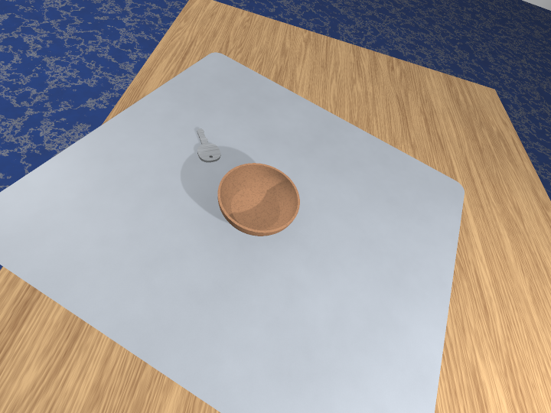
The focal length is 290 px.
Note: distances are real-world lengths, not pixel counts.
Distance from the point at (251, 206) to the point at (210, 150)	8.9 cm
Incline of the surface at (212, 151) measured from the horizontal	0°
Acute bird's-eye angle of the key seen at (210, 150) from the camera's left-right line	67°
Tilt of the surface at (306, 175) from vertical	90°
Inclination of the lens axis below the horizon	55°
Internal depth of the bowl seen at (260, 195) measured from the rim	2.3 cm
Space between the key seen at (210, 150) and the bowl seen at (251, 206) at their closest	4.1 cm
